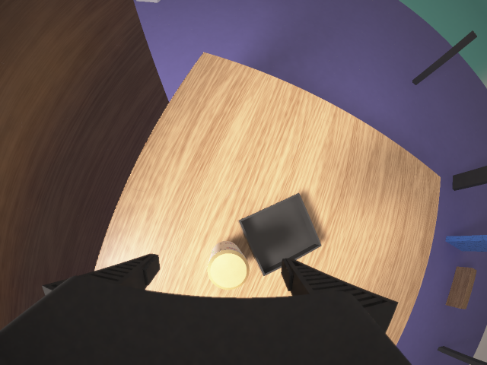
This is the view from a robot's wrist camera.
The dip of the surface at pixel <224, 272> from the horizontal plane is 0°.
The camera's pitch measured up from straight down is 12°.
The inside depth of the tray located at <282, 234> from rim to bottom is 0.025 m.
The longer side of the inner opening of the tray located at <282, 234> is 0.116 m.
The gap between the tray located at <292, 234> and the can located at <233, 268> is 0.019 m.
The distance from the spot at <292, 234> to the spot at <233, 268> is 0.181 m.
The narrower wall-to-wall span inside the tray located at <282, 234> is 0.104 m.
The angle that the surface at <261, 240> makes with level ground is 0°.
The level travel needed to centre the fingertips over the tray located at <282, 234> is 0.110 m.
